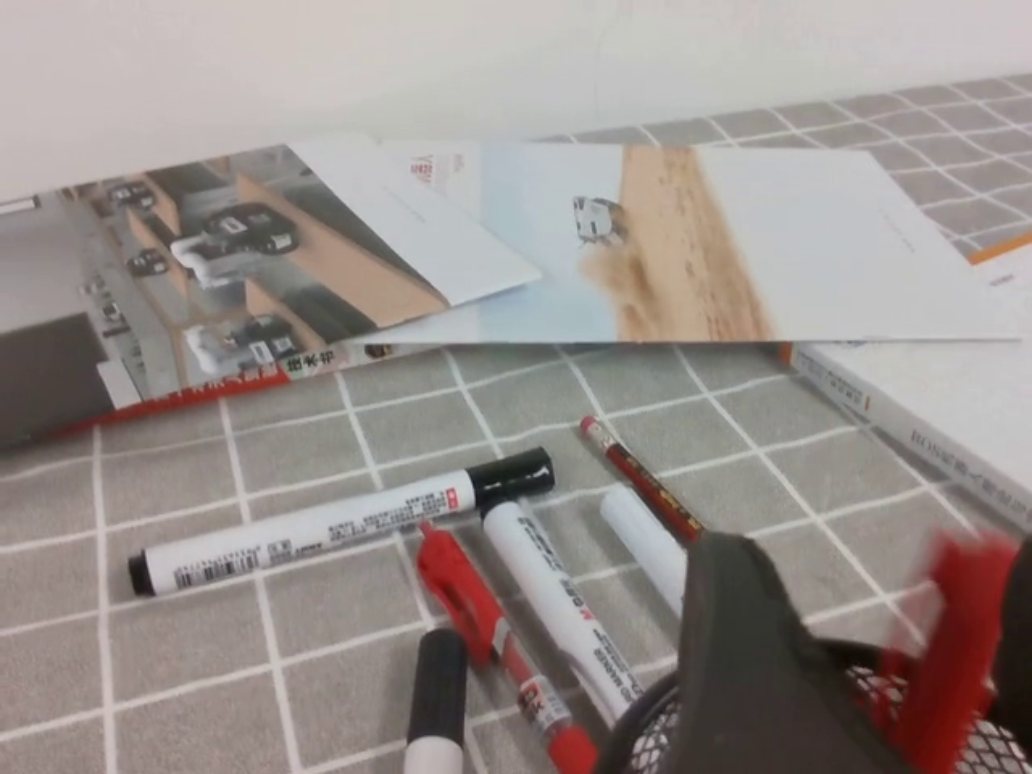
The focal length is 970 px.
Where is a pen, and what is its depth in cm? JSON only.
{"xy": [445, 568], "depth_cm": 31.8}
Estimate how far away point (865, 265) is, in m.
0.46
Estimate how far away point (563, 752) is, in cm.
26.6
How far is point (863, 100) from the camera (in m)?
0.68
